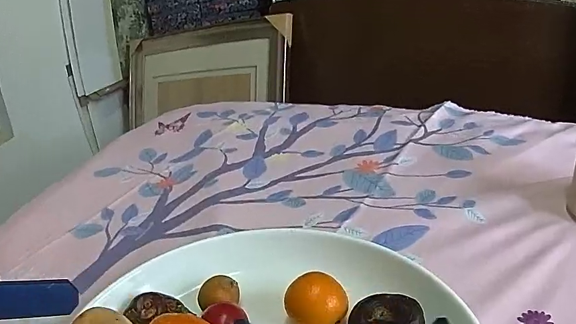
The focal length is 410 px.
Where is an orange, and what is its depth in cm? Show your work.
Pixel: (315, 300)
Edges: (294, 321), (338, 282)
Apparent span = sqrt((338 - 294)**2 + (321 - 282)**2) = 59 px
Actual span ~ 3.4 cm
Distance from the camera = focal length * actual span / apparent span = 410 * 3.4 / 59 = 23.6 cm
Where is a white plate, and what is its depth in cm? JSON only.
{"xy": [264, 262], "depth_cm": 28.4}
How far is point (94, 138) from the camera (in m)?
1.308
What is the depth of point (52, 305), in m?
0.170
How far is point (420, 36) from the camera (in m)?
1.028
